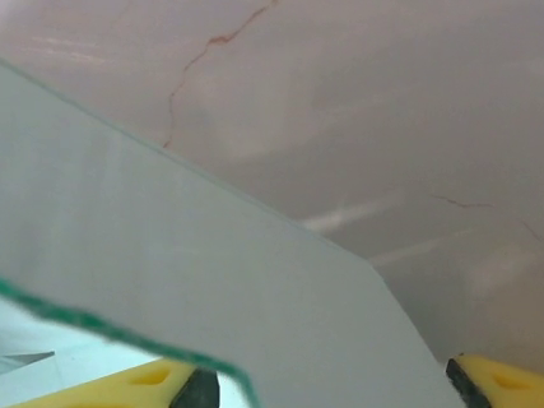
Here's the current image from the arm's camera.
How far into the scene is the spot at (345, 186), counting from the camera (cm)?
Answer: 11.4
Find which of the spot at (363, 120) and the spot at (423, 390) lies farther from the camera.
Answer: spot at (363, 120)
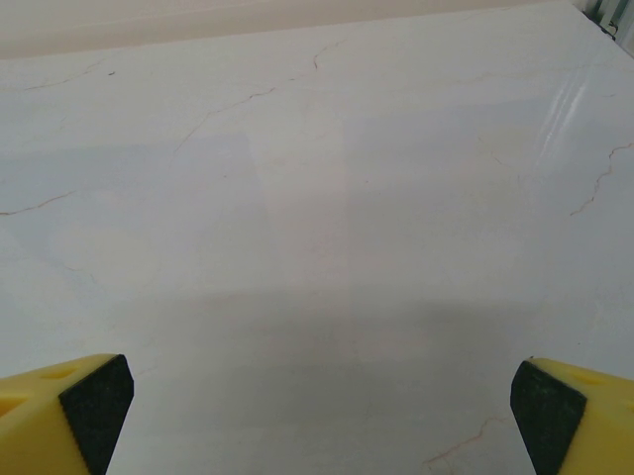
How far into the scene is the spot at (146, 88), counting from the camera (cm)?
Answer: 33.1
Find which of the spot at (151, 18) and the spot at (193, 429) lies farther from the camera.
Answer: spot at (151, 18)
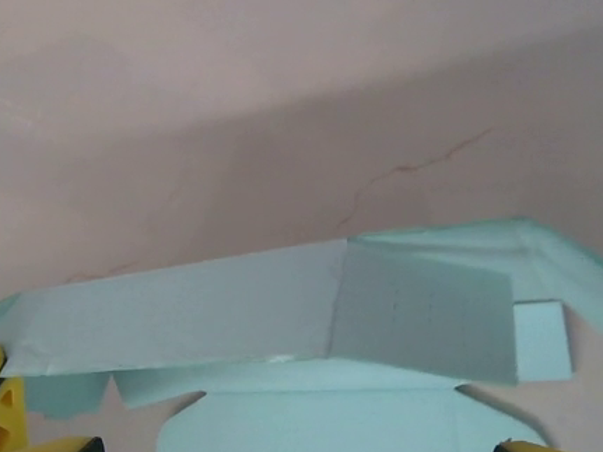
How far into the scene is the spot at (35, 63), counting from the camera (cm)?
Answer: 46.7
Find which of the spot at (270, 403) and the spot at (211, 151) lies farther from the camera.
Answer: spot at (211, 151)
